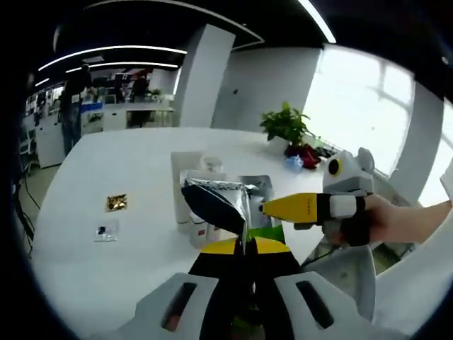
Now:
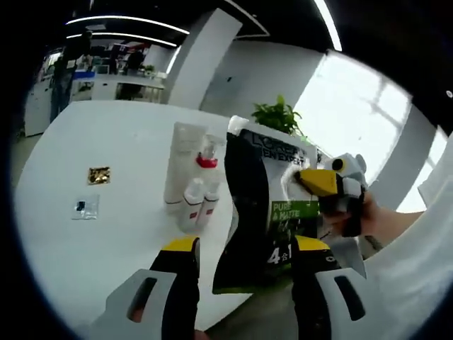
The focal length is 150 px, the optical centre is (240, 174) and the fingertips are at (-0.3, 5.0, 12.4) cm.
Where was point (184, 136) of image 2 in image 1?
[182, 162]
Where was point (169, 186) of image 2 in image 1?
[177, 208]
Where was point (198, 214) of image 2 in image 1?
[206, 231]
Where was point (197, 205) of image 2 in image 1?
[203, 223]
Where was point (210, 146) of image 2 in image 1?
[209, 169]
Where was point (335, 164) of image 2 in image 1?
[331, 168]
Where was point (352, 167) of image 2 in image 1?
[350, 169]
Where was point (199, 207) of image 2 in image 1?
[206, 225]
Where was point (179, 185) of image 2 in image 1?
[185, 207]
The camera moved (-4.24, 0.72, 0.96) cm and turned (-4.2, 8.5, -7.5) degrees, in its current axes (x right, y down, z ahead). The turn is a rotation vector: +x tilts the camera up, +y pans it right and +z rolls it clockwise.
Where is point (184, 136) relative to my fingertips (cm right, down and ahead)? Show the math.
Match in image 1: (182, 162)
Lens distortion: small
Corrected for the turn = (182, 162) rotated by (4.2, -8.5, 7.5) degrees = (157, 140)
Parallax in x = 157 - 184 = -27 px
Pixels from centre = 157 - 240 = -83 px
Depth = (focal length * move right - pixels from centre * move ahead) / parallax = (150 * (-4.24) - (-83) * 0.96) / (-27) = (-636 - (-79.68)) / (-27) = -556.32 / (-27) = 20.6 cm
Right of the camera: about -8.3 cm
Down from the camera: about -5.7 cm
From the fingertips = (right, down, depth) - fingertips = (-8.3, -5.7, 20.6) - (-0.3, 5.0, 12.4) = (-8.0, -10.7, 8.2) cm
Between the fingers? no
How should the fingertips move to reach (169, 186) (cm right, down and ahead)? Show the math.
Match in image 1: (177, 208)
Lens distortion: small
Corrected for the turn = (177, 208) rotated by (4.2, -8.5, 7.5) degrees = (146, 188)
Parallax in x = 146 - 169 = -23 px
Pixels from centre = 146 - 240 = -94 px
Depth = (focal length * move right - pixels from centre * move ahead) / parallax = (150 * (-4.24) - (-94) * 0.96) / (-23) = (-636 - (-90.24)) / (-23) = -545.76 / (-23) = 23.7 cm
Right of the camera: about -12.2 cm
Down from the camera: about 2.1 cm
From the fingertips = (right, down, depth) - fingertips = (-12.2, 2.1, 23.7) - (-0.3, 5.0, 12.4) = (-11.9, -2.9, 11.3) cm
Between the fingers? no
